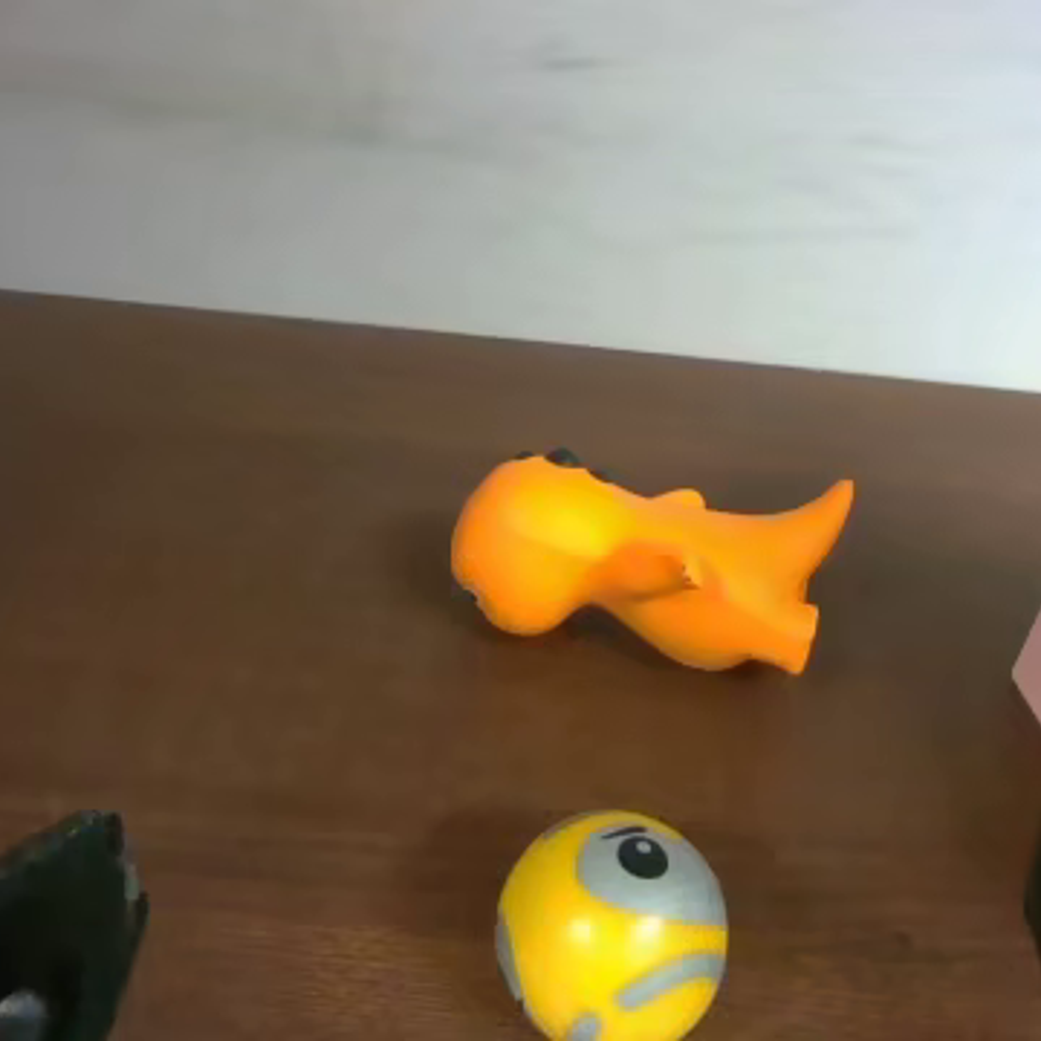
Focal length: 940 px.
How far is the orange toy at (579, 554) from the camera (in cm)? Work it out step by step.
True span: about 13.1 cm
Endpoints: (452, 541), (809, 578)
Span in the image = sqrt((809 - 452)^2 + (578 - 541)^2) = 359 px
Distance from the camera = focal length * true span / span in the image = 940 * 13.1 / 359 = 34.3 cm
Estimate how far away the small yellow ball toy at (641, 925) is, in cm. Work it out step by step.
True span: about 5.4 cm
Endpoints: (498, 925), (724, 925)
Span in the image = 724 - 498 = 226 px
Distance from the camera = focal length * true span / span in the image = 940 * 5.4 / 226 = 22.5 cm
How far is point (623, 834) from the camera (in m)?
0.227
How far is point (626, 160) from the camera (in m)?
0.555
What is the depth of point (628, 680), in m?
0.356
